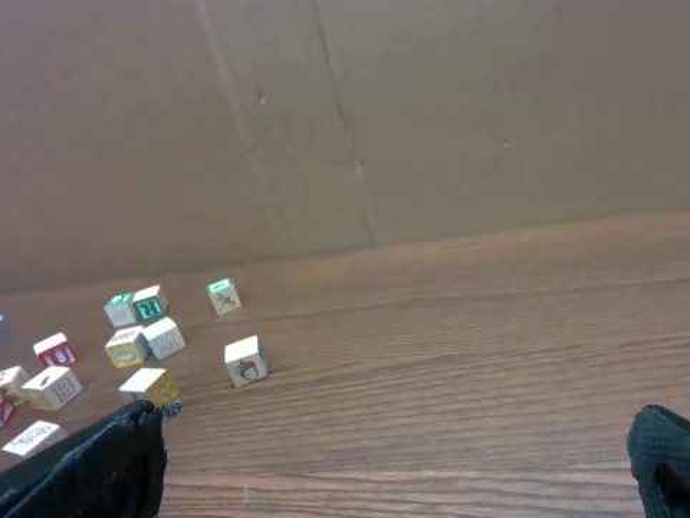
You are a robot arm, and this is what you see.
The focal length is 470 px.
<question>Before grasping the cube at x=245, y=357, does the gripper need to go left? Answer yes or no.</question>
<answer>yes</answer>
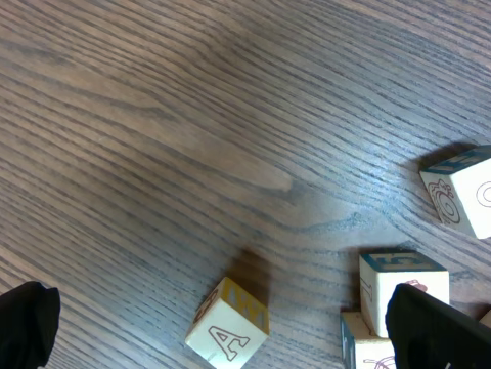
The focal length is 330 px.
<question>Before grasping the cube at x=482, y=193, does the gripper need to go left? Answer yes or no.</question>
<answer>no</answer>
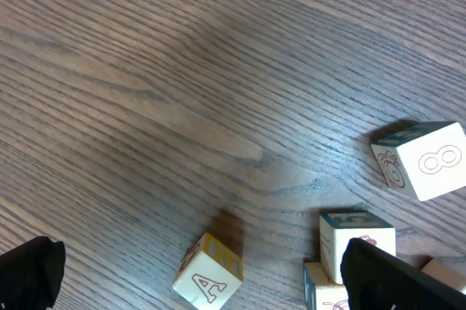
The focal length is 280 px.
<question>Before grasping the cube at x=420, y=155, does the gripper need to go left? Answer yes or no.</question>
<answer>no</answer>
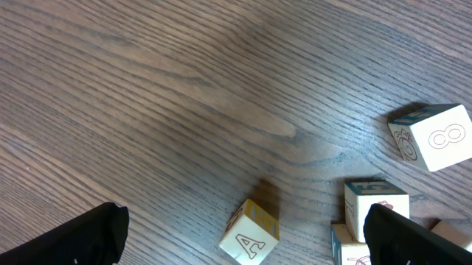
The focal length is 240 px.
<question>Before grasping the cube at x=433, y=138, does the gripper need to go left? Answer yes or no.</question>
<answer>no</answer>
